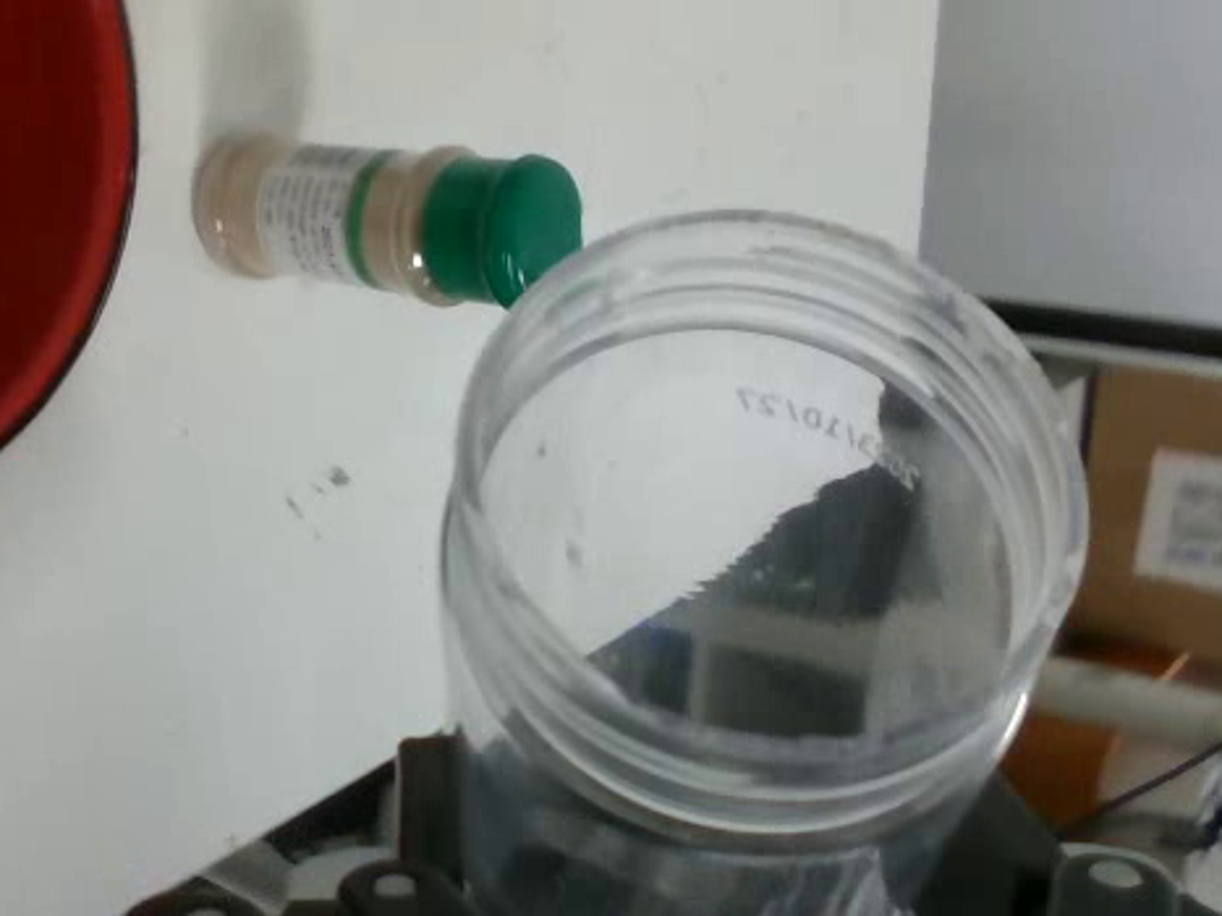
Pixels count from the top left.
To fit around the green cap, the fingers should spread 38 mm.
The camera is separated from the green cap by 359 mm.
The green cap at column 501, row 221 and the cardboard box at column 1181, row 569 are 1047 mm apart.
